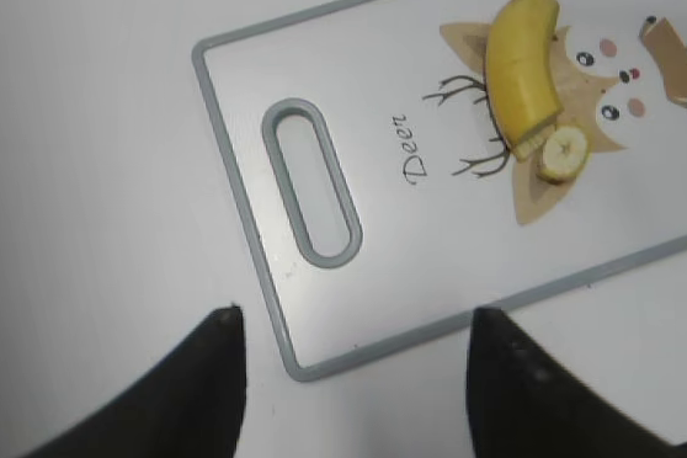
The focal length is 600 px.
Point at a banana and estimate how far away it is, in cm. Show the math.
Position in the image: (522, 94)
Opposite edges: (485, 61), (548, 63)
Size in the image = sqrt((548 - 485)**2 + (63 - 61)**2) = 63 px
Physical size ~ 3.5 cm
Distance = focal length * physical size / size in the image = 600 * 3.5 / 63 = 33.3 cm
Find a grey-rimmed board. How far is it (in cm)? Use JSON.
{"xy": [251, 174], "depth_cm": 36.2}
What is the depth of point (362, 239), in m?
0.355
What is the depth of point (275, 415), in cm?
34.2
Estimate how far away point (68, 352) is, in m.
0.345
